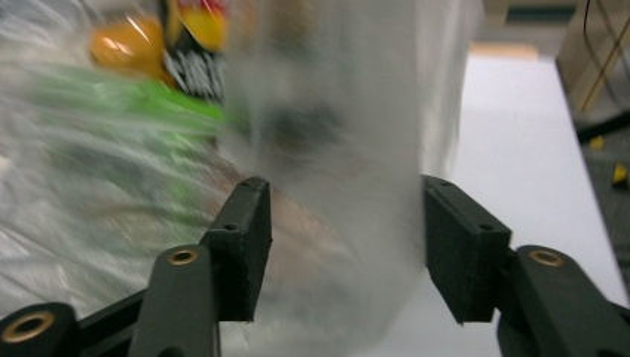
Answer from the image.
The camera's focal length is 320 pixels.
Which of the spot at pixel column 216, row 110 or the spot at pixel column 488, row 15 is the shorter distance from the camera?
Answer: the spot at pixel column 216, row 110
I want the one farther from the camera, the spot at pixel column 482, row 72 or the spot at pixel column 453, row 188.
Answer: the spot at pixel column 482, row 72
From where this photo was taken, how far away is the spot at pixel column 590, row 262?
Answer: 19.4 cm
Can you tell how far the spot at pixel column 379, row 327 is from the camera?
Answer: 18.4 cm
